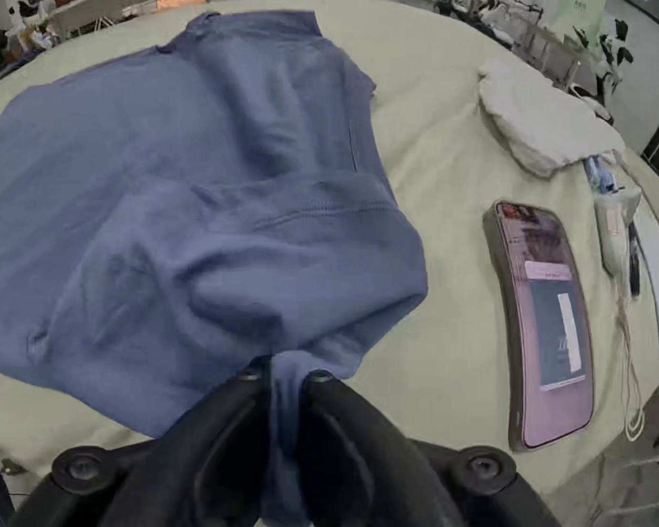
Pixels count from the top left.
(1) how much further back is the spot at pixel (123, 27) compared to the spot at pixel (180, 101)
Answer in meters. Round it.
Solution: Approximately 0.20 m.
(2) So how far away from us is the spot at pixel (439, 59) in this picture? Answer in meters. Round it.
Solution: Approximately 0.32 m.
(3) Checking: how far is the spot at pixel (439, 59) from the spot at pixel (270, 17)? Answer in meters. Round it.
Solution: Approximately 0.26 m.
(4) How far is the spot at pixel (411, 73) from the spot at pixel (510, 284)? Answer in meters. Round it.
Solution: Approximately 0.27 m.
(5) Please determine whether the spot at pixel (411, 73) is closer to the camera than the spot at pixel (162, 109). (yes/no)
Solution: No.
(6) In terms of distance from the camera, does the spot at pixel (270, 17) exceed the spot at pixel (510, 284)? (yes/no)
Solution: Yes.
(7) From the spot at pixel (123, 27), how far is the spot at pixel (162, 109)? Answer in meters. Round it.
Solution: Approximately 0.69 m.
